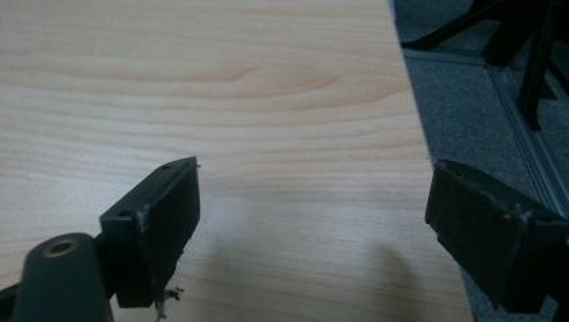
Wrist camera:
Question: As seen in the photo, which lies farther from the camera: the point at <275, 66> or the point at <364, 291>?
(A) the point at <275, 66>
(B) the point at <364, 291>
Answer: A

Question: Determine whether the point at <91, 137> or the point at <557, 128> is closer to the camera.
(A) the point at <91, 137>
(B) the point at <557, 128>
Answer: A

Question: dist the point at <62, 252> to the point at <364, 291>?
(A) 2.5 in
(B) 3.6 in
Answer: B

Question: At what distance from the camera does the point at <226, 184> appear?
(A) 5.0 in
(B) 10.4 in
(C) 21.3 in
Answer: A

Question: depth check: the point at <295, 102> beyond the point at <62, 252>?
(A) No
(B) Yes
Answer: B

